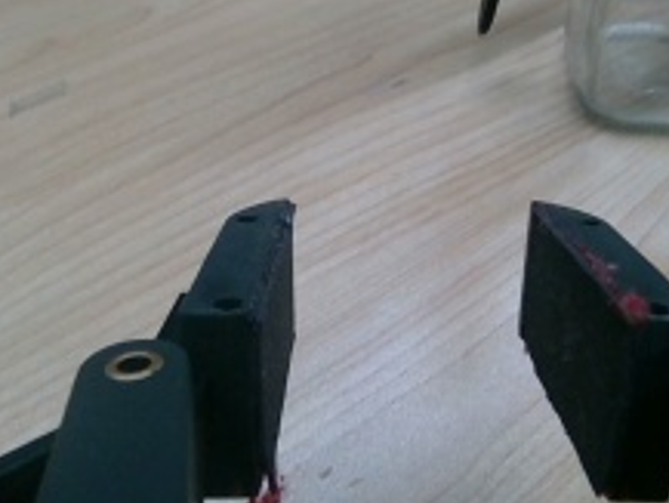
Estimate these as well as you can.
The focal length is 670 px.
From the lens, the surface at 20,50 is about 27 centimeters away.
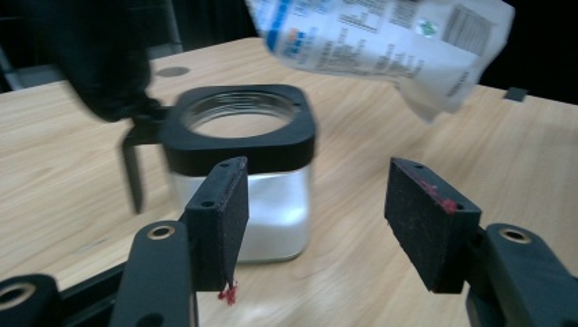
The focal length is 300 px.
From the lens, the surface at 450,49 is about 20 centimeters away.
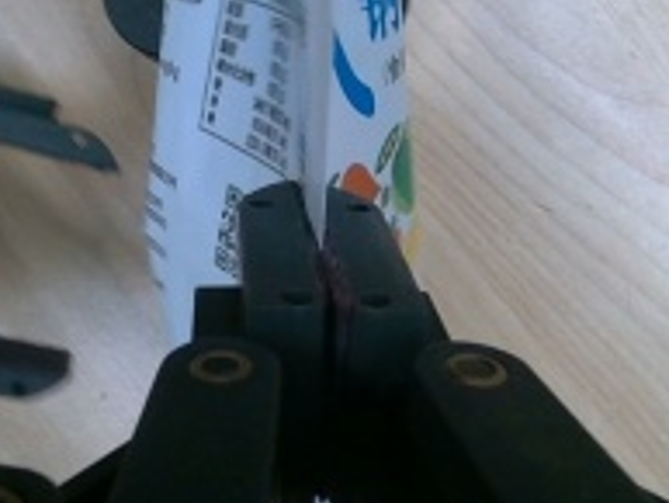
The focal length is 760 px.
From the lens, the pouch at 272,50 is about 11 centimeters away.
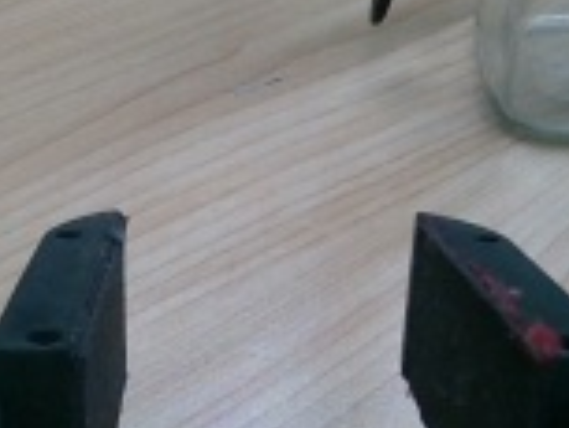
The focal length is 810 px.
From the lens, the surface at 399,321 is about 18 centimeters away.
